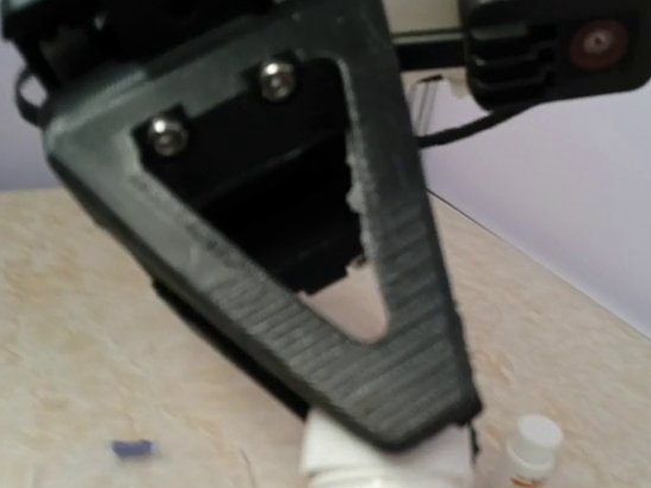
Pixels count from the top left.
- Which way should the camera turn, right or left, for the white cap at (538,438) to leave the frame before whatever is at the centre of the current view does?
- Left
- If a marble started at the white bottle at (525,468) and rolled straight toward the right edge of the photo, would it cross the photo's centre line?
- No
